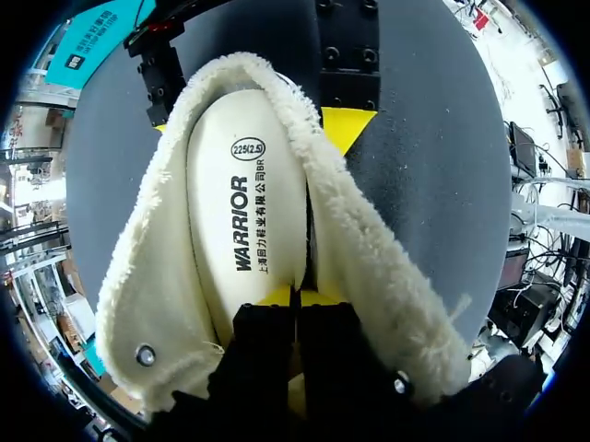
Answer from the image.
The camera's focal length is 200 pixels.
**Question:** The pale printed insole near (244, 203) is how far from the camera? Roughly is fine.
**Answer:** It's 10cm away.

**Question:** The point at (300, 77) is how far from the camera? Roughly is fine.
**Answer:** It's 10cm away.

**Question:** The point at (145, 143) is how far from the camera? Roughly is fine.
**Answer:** It's 12cm away.

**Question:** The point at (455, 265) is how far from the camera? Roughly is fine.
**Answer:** It's 10cm away.

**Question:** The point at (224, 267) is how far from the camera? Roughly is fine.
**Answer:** It's 10cm away.

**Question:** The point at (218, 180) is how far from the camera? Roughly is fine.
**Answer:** It's 9cm away.

